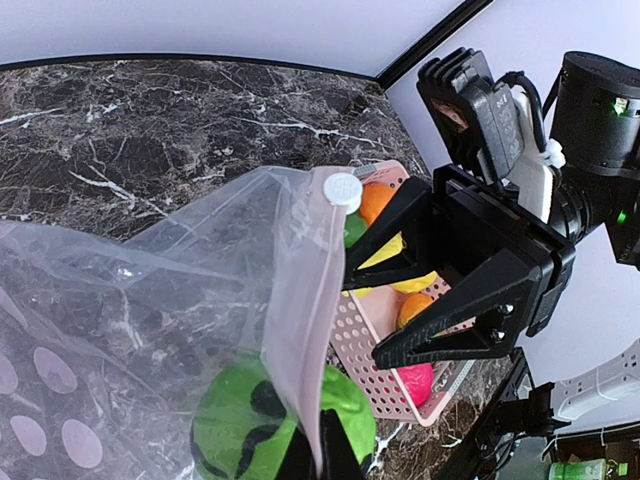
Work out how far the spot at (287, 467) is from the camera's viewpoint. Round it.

6 cm

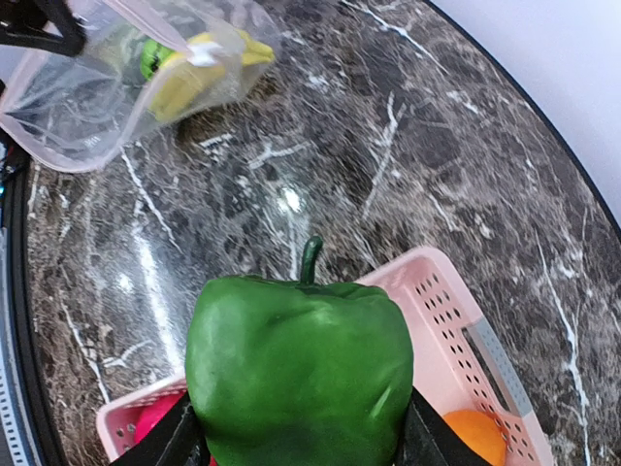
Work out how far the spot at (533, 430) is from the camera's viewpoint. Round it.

16 cm

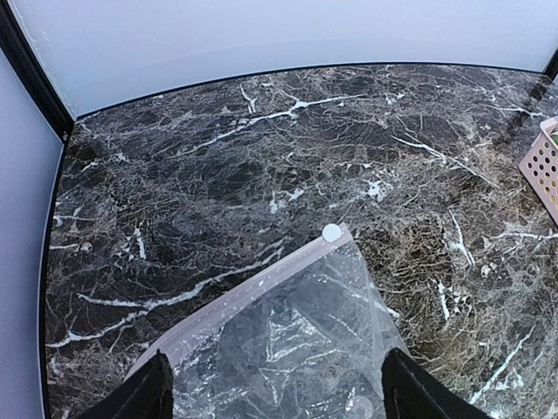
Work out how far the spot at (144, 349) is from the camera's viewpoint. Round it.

24 cm

